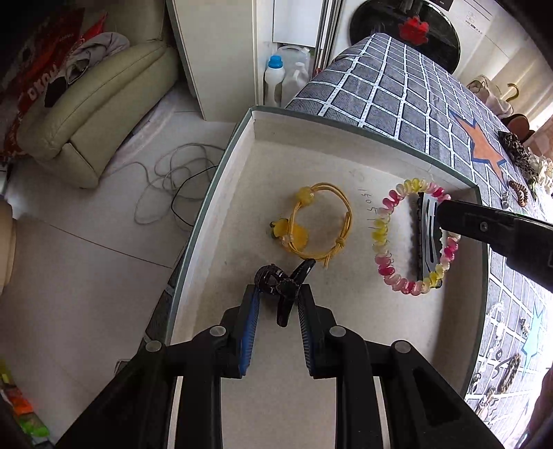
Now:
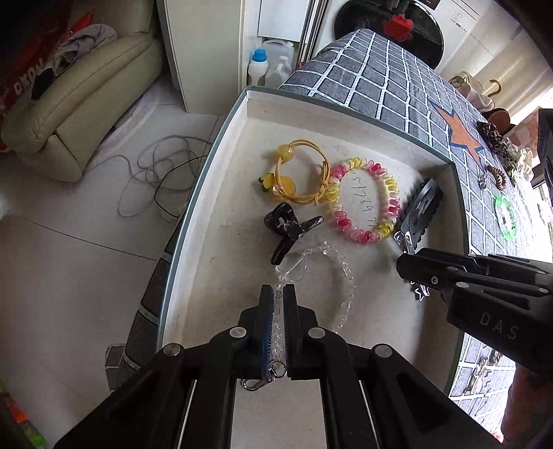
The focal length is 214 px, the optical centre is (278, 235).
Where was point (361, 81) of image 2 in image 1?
[378, 92]
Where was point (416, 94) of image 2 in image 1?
[436, 105]
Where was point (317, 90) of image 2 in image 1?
[331, 104]
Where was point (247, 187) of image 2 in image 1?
[252, 220]
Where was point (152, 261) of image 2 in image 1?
[168, 269]
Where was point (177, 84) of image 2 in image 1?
[193, 91]
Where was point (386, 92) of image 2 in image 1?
[405, 103]
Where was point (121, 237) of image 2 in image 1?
[138, 244]
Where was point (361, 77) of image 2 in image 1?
[378, 87]
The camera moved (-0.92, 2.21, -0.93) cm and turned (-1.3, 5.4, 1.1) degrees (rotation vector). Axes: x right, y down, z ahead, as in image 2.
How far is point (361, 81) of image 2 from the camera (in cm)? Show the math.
Match in image 1: (378, 92)
Lens distortion: too large to triangulate
Depth ≈ 21.7 cm
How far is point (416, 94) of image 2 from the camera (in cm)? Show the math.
Match in image 1: (436, 105)
Lens distortion: too large to triangulate
Depth ≈ 23.4 cm
